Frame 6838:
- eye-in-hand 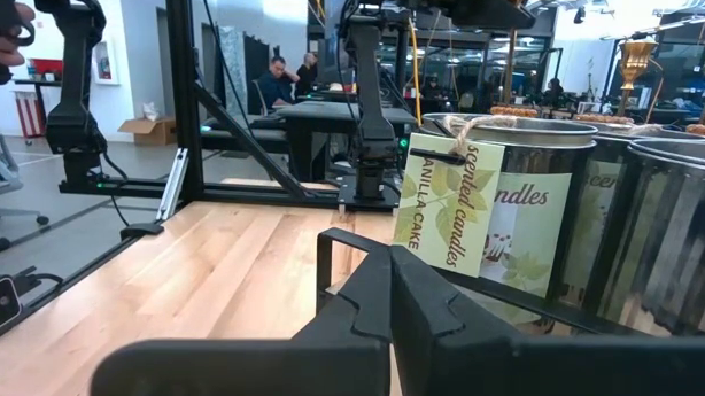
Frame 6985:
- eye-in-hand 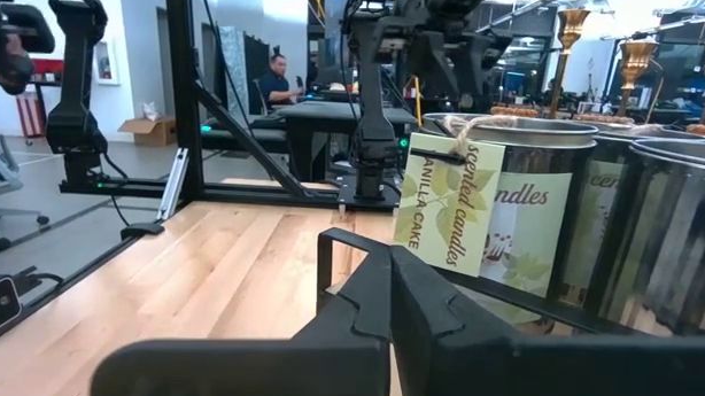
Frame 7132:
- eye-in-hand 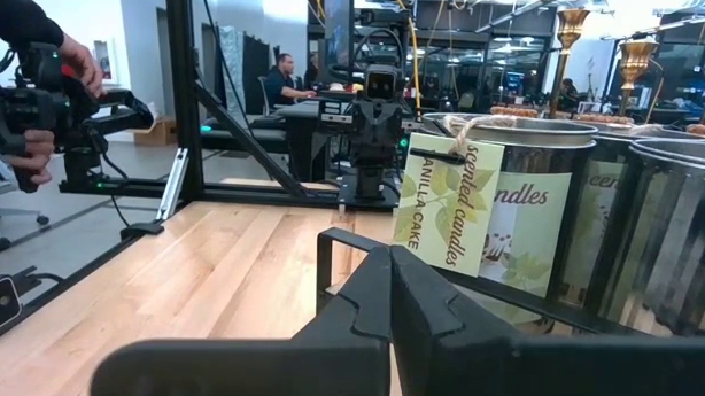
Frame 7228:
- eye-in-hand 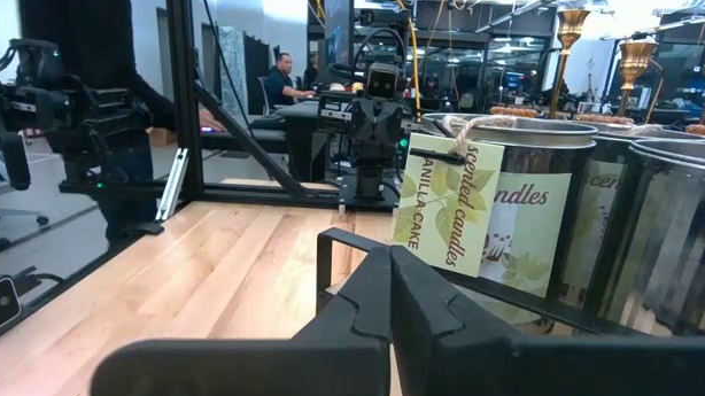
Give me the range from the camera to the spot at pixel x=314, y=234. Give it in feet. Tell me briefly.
The spot at pixel x=314, y=234 sits 2 feet from the camera.
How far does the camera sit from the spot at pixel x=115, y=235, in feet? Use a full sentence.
The depth at the spot at pixel x=115, y=235 is 2 feet.
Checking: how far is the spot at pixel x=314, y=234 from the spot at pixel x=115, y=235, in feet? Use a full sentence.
The distance of the spot at pixel x=314, y=234 from the spot at pixel x=115, y=235 is about 1 foot.
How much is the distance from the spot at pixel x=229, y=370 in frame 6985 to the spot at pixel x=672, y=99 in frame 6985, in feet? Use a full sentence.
The 3D distance between the spot at pixel x=229, y=370 in frame 6985 and the spot at pixel x=672, y=99 in frame 6985 comes to 16 feet.
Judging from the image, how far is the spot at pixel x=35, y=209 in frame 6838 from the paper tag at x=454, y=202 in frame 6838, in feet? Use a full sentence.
A string stretched from the spot at pixel x=35, y=209 in frame 6838 to the paper tag at x=454, y=202 in frame 6838 would measure 11 feet.
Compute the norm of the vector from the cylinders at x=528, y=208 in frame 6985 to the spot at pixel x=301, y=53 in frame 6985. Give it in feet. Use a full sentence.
The distance from the cylinders at x=528, y=208 in frame 6985 to the spot at pixel x=301, y=53 in frame 6985 is 19 feet.
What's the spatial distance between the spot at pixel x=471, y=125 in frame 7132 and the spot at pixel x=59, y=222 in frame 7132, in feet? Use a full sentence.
A string stretched from the spot at pixel x=471, y=125 in frame 7132 to the spot at pixel x=59, y=222 in frame 7132 would measure 10 feet.
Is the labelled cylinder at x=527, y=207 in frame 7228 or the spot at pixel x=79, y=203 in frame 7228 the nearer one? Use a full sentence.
Of the labelled cylinder at x=527, y=207 in frame 7228 and the spot at pixel x=79, y=203 in frame 7228, the lower depth value goes to the labelled cylinder at x=527, y=207 in frame 7228.
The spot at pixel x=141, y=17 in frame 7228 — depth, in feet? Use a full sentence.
The spot at pixel x=141, y=17 in frame 7228 lies at roughly 15 feet from the camera.
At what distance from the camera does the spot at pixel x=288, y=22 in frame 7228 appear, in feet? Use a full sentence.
Relative to the camera, the spot at pixel x=288, y=22 in frame 7228 sits at a depth of 17 feet.
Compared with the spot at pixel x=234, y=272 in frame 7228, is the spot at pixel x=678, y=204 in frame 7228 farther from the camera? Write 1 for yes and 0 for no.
0
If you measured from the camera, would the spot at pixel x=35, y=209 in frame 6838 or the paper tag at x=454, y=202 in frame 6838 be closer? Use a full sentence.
Looking at the spot at pixel x=35, y=209 in frame 6838 and the paper tag at x=454, y=202 in frame 6838, what sits nearer the lens is the paper tag at x=454, y=202 in frame 6838.
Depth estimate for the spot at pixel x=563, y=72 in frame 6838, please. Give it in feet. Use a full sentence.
Measured from the camera, the spot at pixel x=563, y=72 in frame 6838 is 16 feet away.
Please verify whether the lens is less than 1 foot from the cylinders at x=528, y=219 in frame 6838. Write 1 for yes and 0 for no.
1
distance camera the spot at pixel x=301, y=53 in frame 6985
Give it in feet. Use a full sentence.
From the lens, the spot at pixel x=301, y=53 in frame 6985 is about 18 feet away.
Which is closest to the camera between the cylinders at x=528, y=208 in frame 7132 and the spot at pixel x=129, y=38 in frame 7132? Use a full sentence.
Comparing how far the cylinders at x=528, y=208 in frame 7132 and the spot at pixel x=129, y=38 in frame 7132 are from the camera, the nearer is the cylinders at x=528, y=208 in frame 7132.
